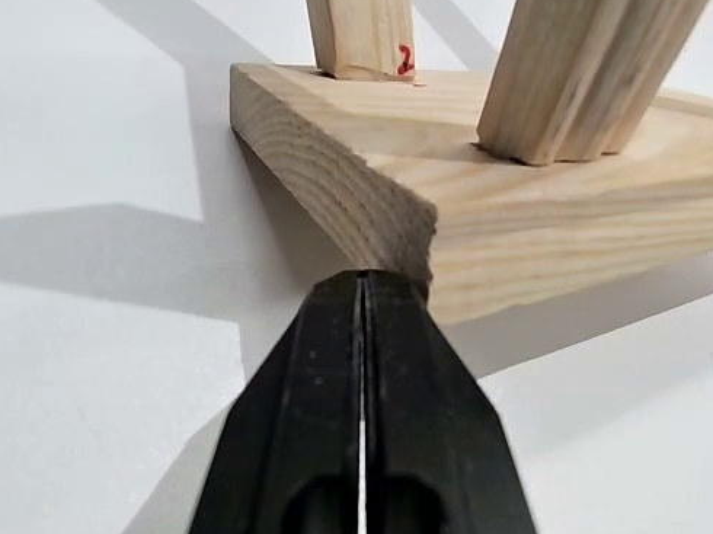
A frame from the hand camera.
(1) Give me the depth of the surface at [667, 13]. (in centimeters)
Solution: ~8.7 cm
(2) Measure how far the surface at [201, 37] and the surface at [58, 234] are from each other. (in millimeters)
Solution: ~129 mm
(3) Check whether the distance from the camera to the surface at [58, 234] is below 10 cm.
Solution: no
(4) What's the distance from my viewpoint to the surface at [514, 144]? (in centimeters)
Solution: ~10.4 cm
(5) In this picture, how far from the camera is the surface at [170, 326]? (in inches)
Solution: ~5.1 in
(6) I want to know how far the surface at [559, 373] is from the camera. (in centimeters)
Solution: ~16.2 cm
